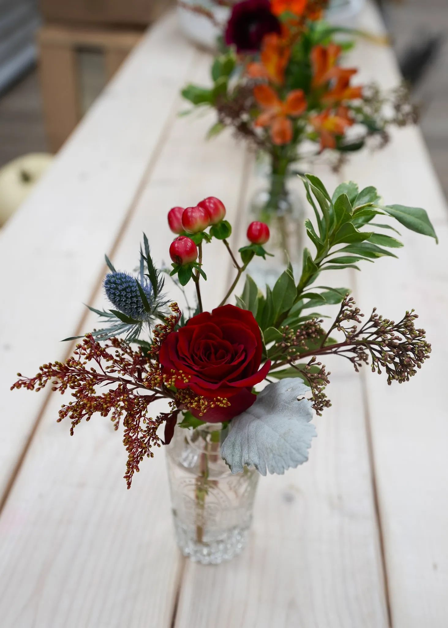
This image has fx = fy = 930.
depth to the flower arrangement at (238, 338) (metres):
0.56
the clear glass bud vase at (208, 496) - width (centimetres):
6
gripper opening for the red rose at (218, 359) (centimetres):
6
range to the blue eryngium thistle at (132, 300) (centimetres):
57
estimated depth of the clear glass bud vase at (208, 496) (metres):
0.70
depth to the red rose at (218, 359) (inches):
22
